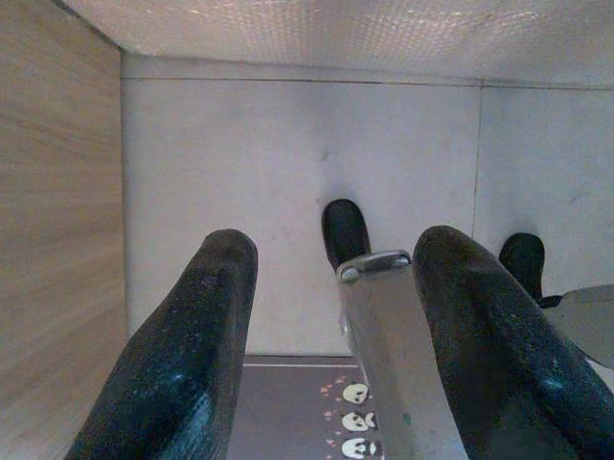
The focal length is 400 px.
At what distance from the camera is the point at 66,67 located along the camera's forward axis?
44.9 centimetres

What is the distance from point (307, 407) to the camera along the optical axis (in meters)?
0.654

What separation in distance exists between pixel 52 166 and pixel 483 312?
1.611 feet

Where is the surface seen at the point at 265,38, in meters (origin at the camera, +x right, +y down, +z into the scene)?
(-0.049, -0.229, 0.461)

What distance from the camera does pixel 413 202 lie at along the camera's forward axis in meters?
0.620

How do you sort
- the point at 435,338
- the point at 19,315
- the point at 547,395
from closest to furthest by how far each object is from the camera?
the point at 547,395, the point at 435,338, the point at 19,315

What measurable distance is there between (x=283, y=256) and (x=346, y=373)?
222mm

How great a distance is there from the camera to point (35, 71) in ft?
1.311

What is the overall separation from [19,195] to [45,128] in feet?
0.275

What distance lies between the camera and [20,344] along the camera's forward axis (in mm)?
392

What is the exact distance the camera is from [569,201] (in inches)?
24.08

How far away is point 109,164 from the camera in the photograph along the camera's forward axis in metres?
0.560

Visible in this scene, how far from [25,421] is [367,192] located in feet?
1.680

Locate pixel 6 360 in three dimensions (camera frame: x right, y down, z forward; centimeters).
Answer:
(-28.9, 12.5, 37.3)

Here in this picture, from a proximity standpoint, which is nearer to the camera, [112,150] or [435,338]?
[435,338]

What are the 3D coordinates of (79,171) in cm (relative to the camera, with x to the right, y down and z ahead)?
(-28.6, -7.4, 48.8)

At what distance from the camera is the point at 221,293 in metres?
0.069

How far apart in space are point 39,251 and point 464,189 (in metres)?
0.579

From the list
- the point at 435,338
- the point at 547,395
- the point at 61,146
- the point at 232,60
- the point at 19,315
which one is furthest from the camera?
the point at 232,60

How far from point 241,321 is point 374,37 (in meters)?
0.438

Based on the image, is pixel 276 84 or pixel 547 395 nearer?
pixel 547 395

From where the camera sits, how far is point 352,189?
2.027 feet

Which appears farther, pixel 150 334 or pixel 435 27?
pixel 435 27
